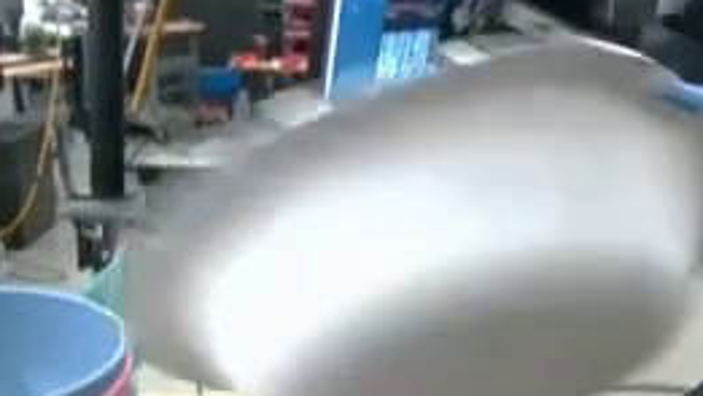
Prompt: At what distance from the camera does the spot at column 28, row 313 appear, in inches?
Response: About 18.4 inches from the camera.

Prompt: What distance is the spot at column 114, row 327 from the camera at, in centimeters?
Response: That's 43.8 centimeters.

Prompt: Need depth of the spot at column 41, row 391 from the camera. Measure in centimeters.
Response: Its depth is about 45.7 centimeters.

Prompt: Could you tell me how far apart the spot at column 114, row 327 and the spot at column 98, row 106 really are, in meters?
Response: They're about 0.896 meters apart.

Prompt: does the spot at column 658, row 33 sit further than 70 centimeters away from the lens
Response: no

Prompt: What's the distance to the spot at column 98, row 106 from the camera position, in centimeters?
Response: That's 128.1 centimeters.

